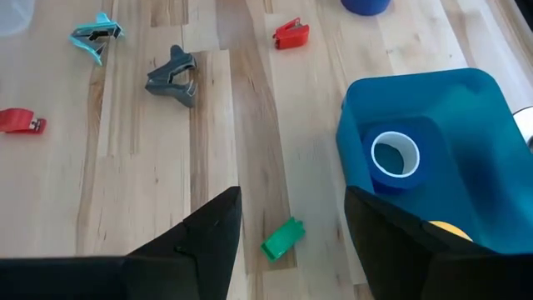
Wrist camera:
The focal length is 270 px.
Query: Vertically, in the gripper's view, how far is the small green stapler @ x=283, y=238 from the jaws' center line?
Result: down 0.089 m
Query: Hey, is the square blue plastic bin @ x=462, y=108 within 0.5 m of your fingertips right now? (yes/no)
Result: yes
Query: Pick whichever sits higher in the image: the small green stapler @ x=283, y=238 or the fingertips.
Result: the fingertips
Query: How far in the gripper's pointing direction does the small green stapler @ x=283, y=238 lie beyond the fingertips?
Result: 0.086 m
